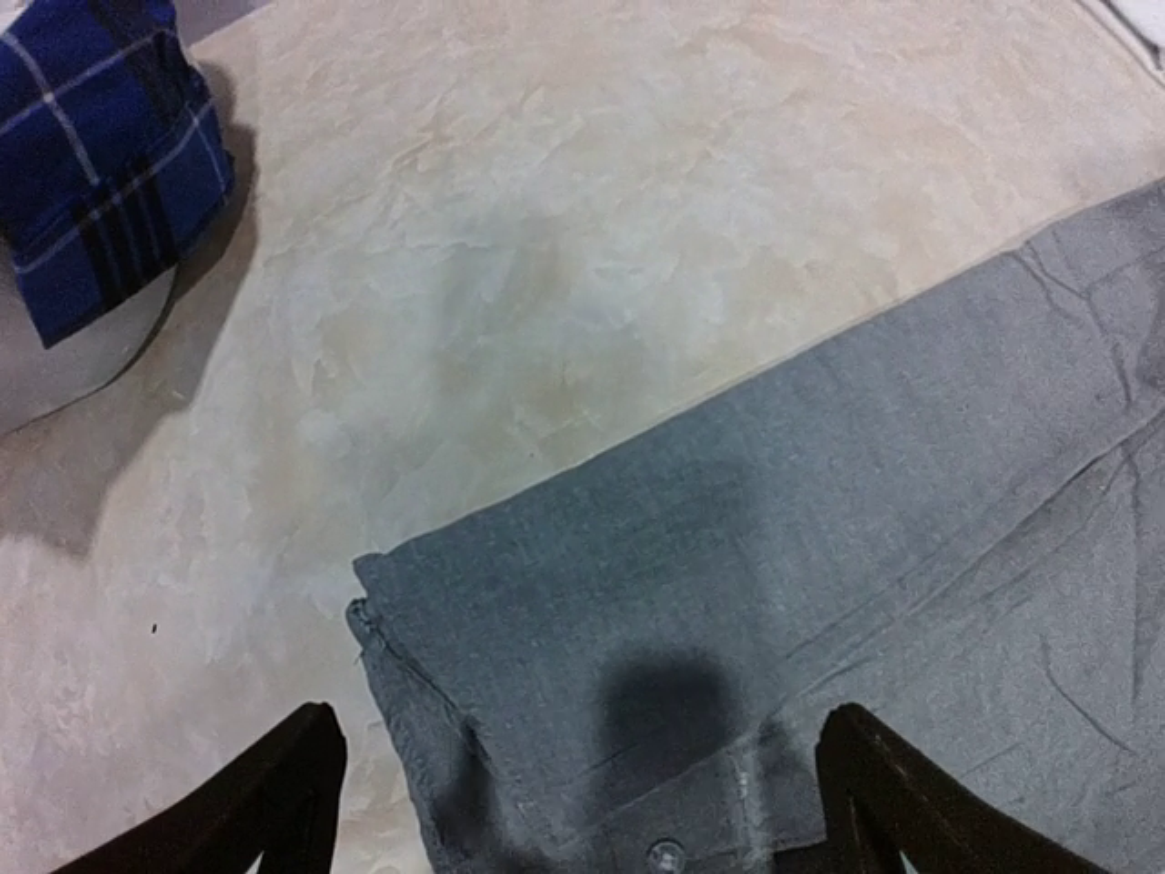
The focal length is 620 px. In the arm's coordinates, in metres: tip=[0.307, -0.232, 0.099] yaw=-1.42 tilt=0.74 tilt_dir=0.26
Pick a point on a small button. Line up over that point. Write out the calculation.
Small button: pixel (661, 854)
Spot straight below the gripper: (608, 688)
Offset right in the picture ≈ 0.017 m
Offset up in the picture ≈ -0.055 m
Picture right, in the arm's axes = (cos(yaw), sin(yaw)) = (cos(-1.42), sin(-1.42)) = (0.150, -0.989)
Picture up, in the arm's axes = (-sin(yaw), cos(yaw)) = (0.989, 0.150)
Move = offset right × picture right + offset up × picture up = 0.017 × (0.150, -0.989) + (-0.055) × (0.989, 0.150) = (-0.052, -0.025) m
New position = tip + move = (0.307, -0.232) + (-0.052, -0.025) = (0.255, -0.257) m
Length of the move = √((-0.052)² + (-0.025)²) = 0.058 m
Already lined up (within 0.02 m)? 0.058 ≥ 0.02, so no
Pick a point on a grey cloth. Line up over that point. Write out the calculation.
Grey cloth: pixel (907, 527)
Spot straight below the gripper: (608, 688)
Offset right in the picture ≈ 0.098 m
Offset up in the picture ≈ 0.047 m
Picture right, in the arm's axes = (cos(yaw), sin(yaw)) = (cos(-1.42), sin(-1.42)) = (0.150, -0.989)
Picture up, in the arm's axes = (-sin(yaw), cos(yaw)) = (0.989, 0.150)
Move = offset right × picture right + offset up × picture up = 0.098 × (0.150, -0.989) + 0.047 × (0.989, 0.150) = (0.061, -0.090) m
New position = tip + move = (0.307, -0.232) + (0.061, -0.090) = (0.368, -0.322) m
Length of the move = √(0.061² + (-0.090)²) = 0.109 m
Already lined up (within 0.02 m)? 0.109 ≥ 0.02, so no
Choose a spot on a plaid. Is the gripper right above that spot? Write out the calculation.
Plaid: pixel (115, 162)
Spot straight below the gripper: (608, 688)
Offset right in the picture ≈ -0.163 m
Offset up in the picture ≈ 0.155 m
Picture right, in the arm's axes = (cos(yaw), sin(yaw)) = (cos(-1.42), sin(-1.42)) = (0.150, -0.989)
Picture up, in the arm's axes = (-sin(yaw), cos(yaw)) = (0.989, 0.150)
Move = offset right × picture right + offset up × picture up = -0.163 × (0.150, -0.989) + 0.155 × (0.989, 0.150) = (0.129, 0.184) m
New position = tip + move = (0.307, -0.232) + (0.129, 0.184) = (0.436, -0.048) m
Length of the move = √(0.129² + 0.184²) = 0.225 m
Lined up (within 0.02 m)? 0.225 ≥ 0.02, so no
